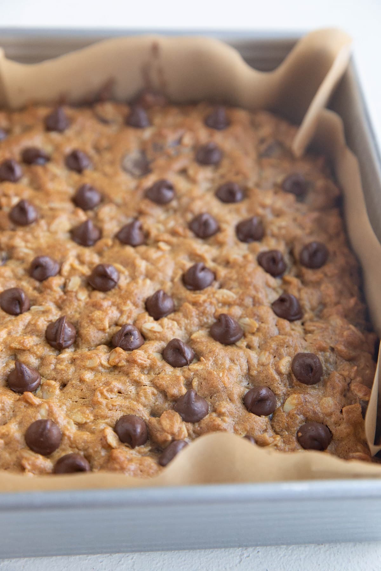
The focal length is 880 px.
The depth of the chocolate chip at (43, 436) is 26.7 cm.
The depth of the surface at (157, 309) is 29.9 cm.
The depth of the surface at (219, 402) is 28.3 cm.
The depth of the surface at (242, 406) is 28.4 cm.
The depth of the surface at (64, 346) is 29.2 cm.
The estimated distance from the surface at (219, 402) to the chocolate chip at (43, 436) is 5.7 cm.
